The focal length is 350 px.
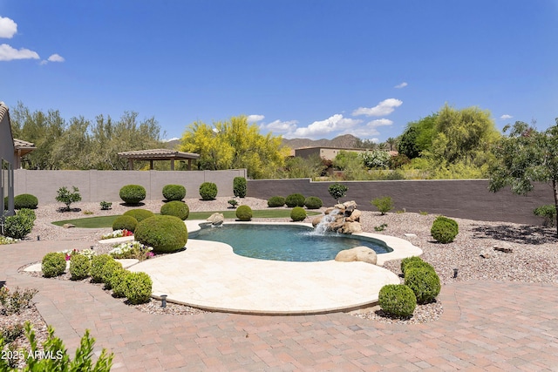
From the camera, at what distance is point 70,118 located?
38.0 m

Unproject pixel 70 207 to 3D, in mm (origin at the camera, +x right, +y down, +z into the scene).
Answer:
(-14196, 1482, 23562)

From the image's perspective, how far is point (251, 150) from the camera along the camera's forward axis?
39062mm

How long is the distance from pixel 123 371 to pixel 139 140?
40598 millimetres

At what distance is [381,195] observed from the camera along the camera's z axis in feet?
74.6

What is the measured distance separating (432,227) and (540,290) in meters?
5.40

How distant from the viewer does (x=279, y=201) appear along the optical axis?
27453mm

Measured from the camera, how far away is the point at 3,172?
13211mm

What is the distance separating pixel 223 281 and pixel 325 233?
9.32 meters

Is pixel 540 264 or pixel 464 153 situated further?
pixel 464 153

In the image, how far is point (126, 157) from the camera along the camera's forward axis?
98.0 ft

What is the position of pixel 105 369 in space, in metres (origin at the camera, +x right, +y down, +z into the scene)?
(-1.18, 1.25, 2.36)

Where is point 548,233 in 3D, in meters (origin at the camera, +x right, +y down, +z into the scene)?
(10.52, 1.87, 13.52)

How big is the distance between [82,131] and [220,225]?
2692 centimetres

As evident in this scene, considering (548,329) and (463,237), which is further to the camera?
(463,237)

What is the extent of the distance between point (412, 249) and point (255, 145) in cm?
2888

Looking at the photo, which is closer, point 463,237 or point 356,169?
point 463,237

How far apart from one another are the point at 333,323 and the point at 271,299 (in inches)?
56.5

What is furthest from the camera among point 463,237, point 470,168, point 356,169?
point 356,169

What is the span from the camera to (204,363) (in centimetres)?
432

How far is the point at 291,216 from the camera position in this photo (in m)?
20.1

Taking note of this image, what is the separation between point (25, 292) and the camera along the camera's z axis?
6547mm

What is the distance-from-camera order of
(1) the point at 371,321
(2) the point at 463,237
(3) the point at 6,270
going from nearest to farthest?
(1) the point at 371,321, (3) the point at 6,270, (2) the point at 463,237
